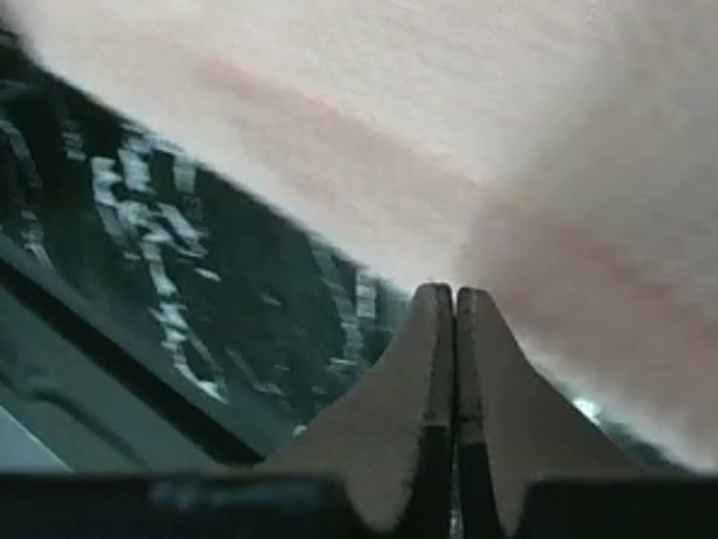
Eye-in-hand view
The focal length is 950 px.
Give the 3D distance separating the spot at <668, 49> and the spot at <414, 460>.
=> Approx. 0.074 m
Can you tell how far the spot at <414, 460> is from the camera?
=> Approx. 0.083 m
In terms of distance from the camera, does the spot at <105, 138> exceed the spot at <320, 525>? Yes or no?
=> Yes
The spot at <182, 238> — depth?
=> Approx. 0.277 m
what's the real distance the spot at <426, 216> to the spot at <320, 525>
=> Approx. 0.139 m
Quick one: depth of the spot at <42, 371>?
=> Approx. 0.443 m
